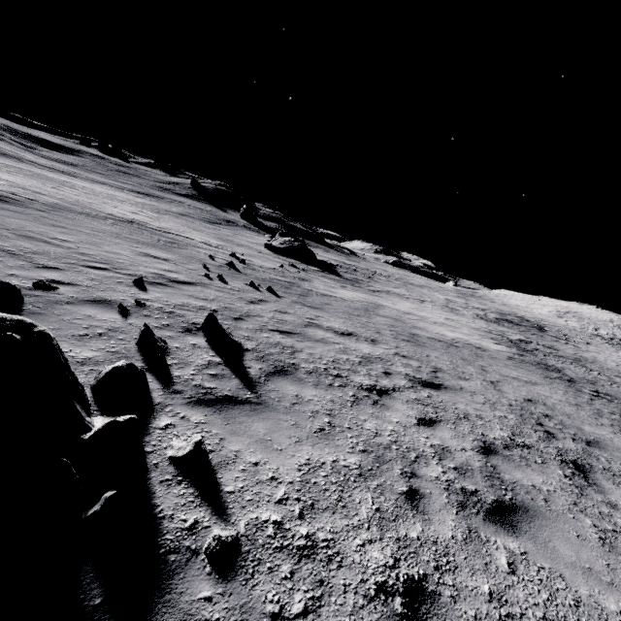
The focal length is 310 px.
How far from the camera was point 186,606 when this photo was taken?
2115 millimetres

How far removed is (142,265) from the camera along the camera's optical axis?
1030 centimetres

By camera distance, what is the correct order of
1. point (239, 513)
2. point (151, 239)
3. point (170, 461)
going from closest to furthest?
1. point (239, 513)
2. point (170, 461)
3. point (151, 239)

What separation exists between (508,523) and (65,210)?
20098mm

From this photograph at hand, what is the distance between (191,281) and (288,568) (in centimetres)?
917

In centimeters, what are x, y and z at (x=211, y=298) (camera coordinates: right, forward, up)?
(-297, 927, 36)

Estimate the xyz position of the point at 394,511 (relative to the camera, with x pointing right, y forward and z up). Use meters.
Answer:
(0.97, 3.57, -2.32)

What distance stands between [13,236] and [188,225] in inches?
866

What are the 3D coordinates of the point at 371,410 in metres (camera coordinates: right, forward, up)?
(1.12, 5.74, -1.86)

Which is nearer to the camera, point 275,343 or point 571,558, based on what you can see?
point 571,558

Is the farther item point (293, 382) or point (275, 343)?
point (275, 343)

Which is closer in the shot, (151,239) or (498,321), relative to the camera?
(151,239)

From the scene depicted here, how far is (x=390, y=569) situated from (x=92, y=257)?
10.5 meters

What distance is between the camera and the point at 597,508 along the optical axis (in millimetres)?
5004

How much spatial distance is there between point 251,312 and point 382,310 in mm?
10251

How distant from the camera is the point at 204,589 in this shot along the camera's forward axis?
2246 mm

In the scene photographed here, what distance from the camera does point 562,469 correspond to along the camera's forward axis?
595cm

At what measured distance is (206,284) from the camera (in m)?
10.6

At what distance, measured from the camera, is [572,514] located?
4641 mm

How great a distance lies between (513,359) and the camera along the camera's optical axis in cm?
1539

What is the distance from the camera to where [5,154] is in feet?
119

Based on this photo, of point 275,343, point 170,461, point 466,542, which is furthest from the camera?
point 275,343

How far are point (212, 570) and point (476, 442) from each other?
525 cm
